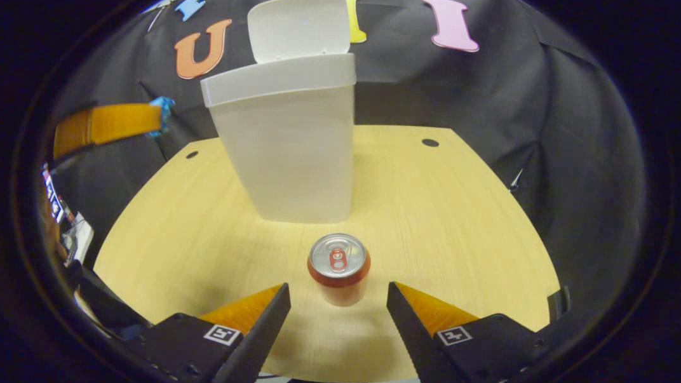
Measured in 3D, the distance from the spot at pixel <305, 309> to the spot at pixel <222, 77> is 36.0 centimetres.
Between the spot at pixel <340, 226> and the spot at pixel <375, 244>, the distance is 7.4 centimetres.
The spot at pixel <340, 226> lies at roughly 35.3 centimetres from the camera.
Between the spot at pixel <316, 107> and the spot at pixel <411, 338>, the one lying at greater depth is the spot at pixel <316, 107>.
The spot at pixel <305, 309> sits 23.2 centimetres from the camera.
